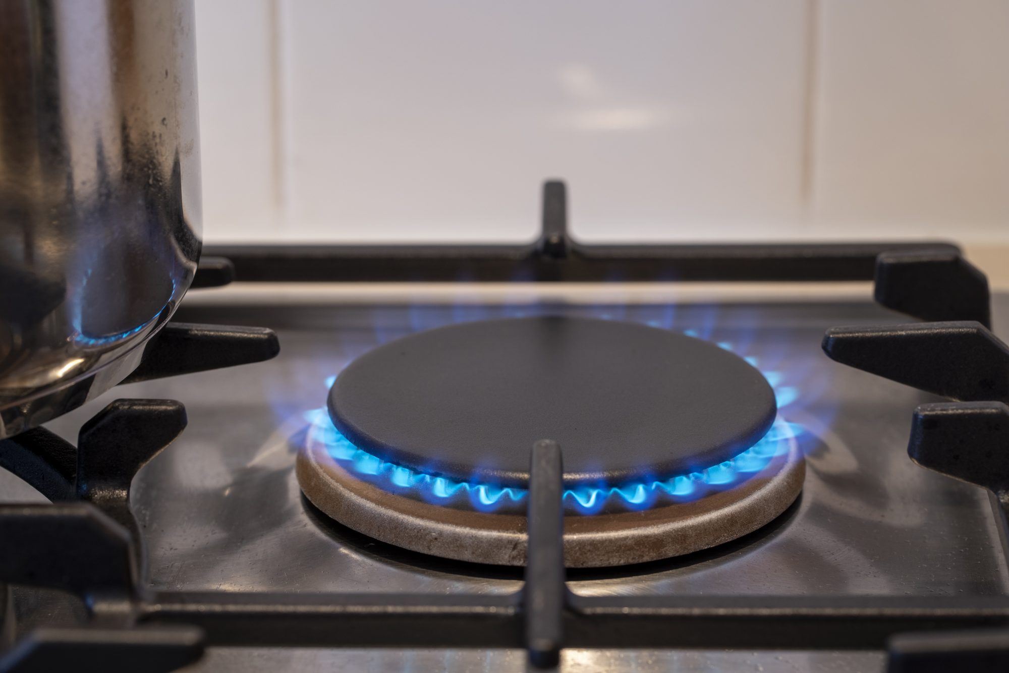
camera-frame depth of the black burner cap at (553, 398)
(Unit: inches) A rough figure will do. Roughly 12 inches.
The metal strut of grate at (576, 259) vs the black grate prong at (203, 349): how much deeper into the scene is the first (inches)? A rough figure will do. Roughly 3 inches.
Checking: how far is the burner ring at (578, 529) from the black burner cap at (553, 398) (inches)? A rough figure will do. Roughly 2 inches.
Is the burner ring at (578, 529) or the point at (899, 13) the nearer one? The burner ring at (578, 529).
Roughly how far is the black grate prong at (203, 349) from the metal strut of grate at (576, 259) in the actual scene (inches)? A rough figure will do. Roughly 5 inches.
